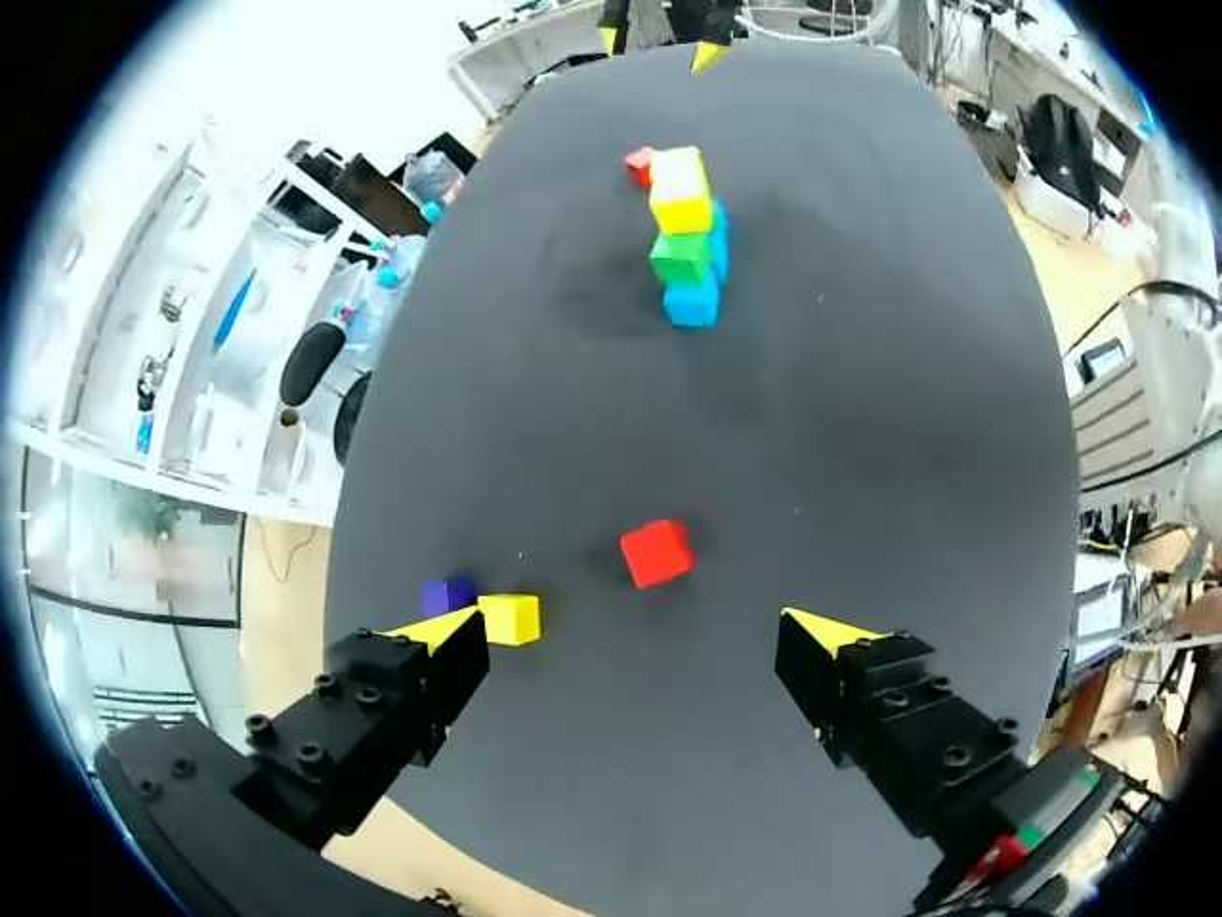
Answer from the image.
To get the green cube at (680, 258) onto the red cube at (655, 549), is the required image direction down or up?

down

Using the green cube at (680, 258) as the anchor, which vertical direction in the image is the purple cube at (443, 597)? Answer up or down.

down

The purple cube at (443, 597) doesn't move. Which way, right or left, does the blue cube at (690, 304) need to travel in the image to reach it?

left

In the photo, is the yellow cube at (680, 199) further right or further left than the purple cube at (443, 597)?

right

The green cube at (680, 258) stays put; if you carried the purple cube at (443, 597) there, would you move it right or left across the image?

right

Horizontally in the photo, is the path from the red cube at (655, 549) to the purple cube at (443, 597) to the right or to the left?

left

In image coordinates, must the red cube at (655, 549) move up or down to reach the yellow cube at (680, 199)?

up

